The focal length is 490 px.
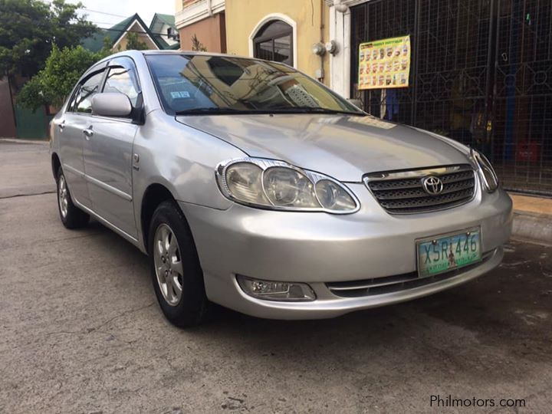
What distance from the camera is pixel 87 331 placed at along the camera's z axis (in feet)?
8.94

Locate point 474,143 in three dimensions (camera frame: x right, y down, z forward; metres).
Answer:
(2.75, -0.88, 6.86)

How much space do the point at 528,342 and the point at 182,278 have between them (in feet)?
5.92

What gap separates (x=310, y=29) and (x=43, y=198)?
16.8ft

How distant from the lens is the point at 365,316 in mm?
2859

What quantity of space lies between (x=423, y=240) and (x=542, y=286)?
1.68m

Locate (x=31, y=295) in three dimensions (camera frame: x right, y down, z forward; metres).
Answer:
(-1.61, 0.58, 3.27)

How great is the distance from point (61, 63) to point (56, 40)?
9.50 m

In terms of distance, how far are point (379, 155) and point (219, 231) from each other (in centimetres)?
86

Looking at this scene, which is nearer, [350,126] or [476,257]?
[476,257]

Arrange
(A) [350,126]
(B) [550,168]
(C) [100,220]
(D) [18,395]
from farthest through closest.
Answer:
(B) [550,168], (C) [100,220], (A) [350,126], (D) [18,395]

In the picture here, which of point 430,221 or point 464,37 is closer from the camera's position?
point 430,221

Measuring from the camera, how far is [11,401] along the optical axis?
209 cm

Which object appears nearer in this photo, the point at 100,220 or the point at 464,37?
the point at 100,220

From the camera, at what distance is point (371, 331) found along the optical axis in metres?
2.68

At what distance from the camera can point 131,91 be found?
339 cm

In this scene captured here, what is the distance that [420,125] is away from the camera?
7211mm

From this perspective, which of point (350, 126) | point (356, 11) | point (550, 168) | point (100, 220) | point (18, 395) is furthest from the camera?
point (356, 11)

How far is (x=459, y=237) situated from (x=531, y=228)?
2.68 m

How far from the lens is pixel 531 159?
19.9ft

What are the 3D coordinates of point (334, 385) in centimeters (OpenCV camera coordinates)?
(26, 78, 217)

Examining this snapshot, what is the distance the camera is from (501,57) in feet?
20.0

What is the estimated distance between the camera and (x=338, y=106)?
12.0ft
